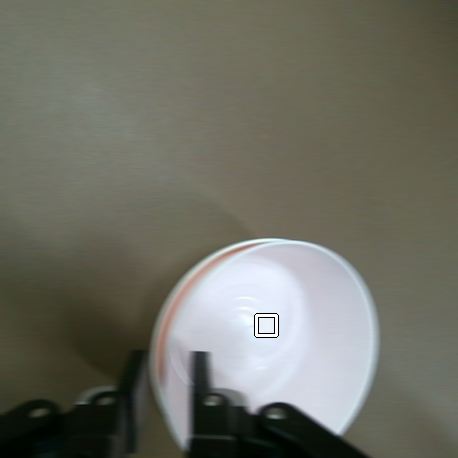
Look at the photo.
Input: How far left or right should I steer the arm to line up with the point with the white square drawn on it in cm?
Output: Right 5.3 cm
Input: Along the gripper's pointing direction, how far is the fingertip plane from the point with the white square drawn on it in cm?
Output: 5.3 cm
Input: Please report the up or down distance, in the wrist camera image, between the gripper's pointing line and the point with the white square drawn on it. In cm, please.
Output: Up 0.3 cm
